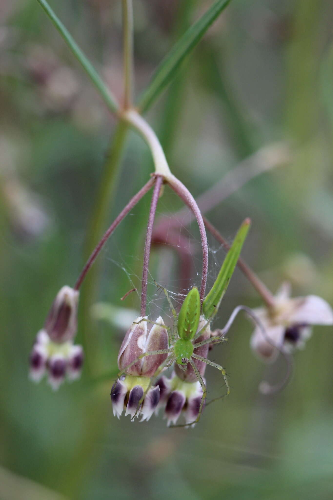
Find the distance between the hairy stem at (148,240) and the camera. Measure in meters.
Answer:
About 0.14 meters from the camera.
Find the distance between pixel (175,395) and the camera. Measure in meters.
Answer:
About 0.15 meters from the camera.
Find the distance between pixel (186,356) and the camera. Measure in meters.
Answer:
About 0.15 meters from the camera.
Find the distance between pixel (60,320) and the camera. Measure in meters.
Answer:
About 0.17 meters from the camera.
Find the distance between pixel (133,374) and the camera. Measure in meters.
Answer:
About 0.15 meters from the camera.
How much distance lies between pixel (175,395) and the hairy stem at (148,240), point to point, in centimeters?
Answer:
Straight line: 3 centimeters.
